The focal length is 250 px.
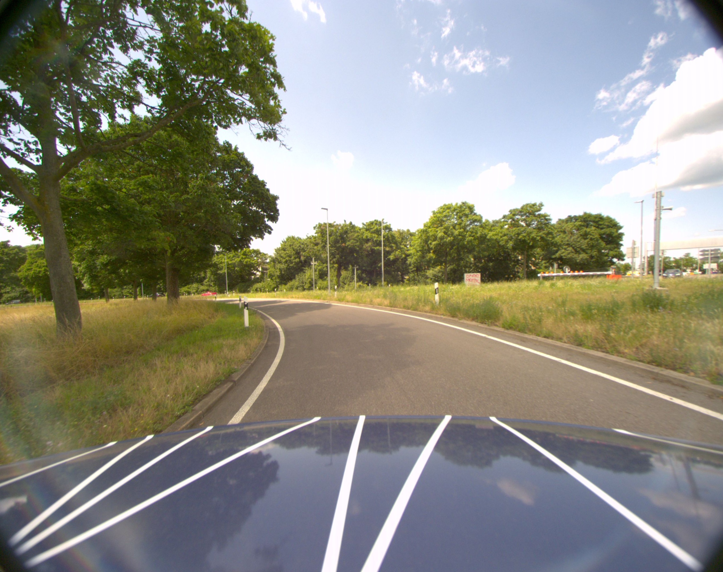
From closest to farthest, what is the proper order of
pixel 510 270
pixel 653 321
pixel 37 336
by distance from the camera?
pixel 653 321
pixel 37 336
pixel 510 270

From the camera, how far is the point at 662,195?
43.5 ft

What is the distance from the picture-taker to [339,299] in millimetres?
20129

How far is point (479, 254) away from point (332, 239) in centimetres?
2167

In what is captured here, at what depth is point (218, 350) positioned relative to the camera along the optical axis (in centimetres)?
641

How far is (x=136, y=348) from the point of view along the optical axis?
611cm

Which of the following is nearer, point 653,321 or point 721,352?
point 721,352

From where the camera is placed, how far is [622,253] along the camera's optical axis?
4427cm

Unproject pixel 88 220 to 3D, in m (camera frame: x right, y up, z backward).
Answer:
(-8.10, 2.00, -7.49)

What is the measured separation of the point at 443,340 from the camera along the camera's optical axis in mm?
6942

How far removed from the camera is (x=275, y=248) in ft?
188

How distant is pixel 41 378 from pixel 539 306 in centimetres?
1279

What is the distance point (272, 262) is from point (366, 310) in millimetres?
58257

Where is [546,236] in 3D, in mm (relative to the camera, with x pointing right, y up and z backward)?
(24528, 6920, -34005)

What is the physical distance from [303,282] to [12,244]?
2660 inches

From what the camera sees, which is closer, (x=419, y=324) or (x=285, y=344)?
(x=285, y=344)

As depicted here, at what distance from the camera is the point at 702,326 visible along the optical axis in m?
4.59

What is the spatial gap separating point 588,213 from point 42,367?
6576 centimetres

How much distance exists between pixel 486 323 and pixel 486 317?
0.19 metres

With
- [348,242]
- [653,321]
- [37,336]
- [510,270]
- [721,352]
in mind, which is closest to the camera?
[721,352]

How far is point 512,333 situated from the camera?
645cm

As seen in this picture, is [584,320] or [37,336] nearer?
[584,320]

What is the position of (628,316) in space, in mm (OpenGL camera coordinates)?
(6686, -702, -6405)
